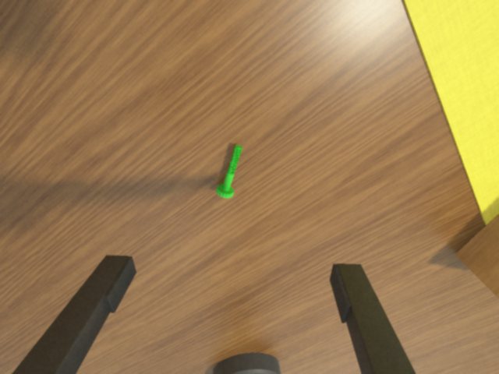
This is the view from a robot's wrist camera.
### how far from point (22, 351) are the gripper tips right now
12.3 in.

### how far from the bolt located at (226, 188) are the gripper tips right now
3.0 in.

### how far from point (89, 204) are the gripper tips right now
5.1 in.

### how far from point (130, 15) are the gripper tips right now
5.0 in.

